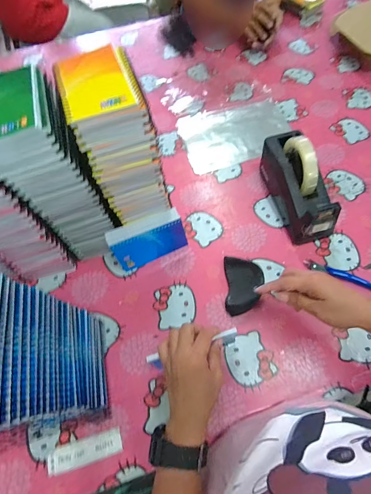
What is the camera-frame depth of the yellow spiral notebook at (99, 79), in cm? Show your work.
Edge pixels: (61, 98), (134, 77)
Real size parallel to the image plane ≈ 9.4 cm
Size in the image = √((134 - 61)² + (98 - 77)²) = 76 px
Focal length ≈ 280 px
Distance from the camera = focal length × real size / size in the image = 280 × 9.4 / 76 = 34.6 cm
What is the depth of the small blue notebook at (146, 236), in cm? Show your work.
Edge pixels: (111, 253), (182, 225)
Real size parallel to the image plane ≈ 14.0 cm
Size in the image = √((182 - 111)² + (253 - 225)²) = 76 px
Distance from the camera = focal length × real size / size in the image = 280 × 14.0 / 76 = 51.6 cm
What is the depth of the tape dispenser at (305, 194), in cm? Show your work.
Edge pixels: (274, 135), (322, 238)
Real size parallel to the image plane ≈ 21.4 cm
Size in the image = √((322 - 274)² + (238 - 135)²) = 114 px
Distance from the camera = focal length × real size / size in the image = 280 × 21.4 / 114 = 52.6 cm
